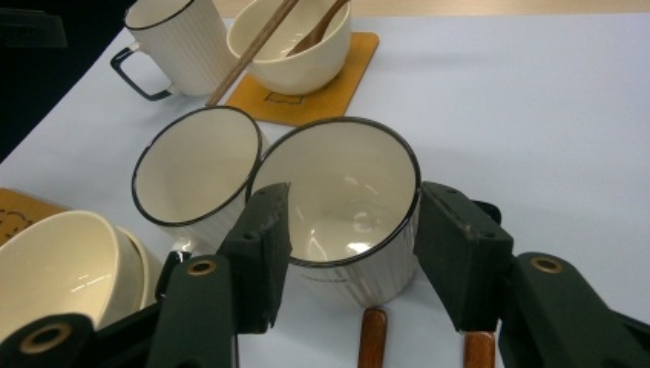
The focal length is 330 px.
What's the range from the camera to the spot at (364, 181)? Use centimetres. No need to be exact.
~23 centimetres
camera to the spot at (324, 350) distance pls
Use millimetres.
~217 millimetres
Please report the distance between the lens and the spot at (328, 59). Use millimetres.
~293 millimetres
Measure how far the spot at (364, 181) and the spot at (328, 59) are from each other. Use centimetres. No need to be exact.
~13 centimetres
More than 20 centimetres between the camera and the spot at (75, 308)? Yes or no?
yes
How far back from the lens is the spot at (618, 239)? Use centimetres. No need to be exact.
~21 centimetres
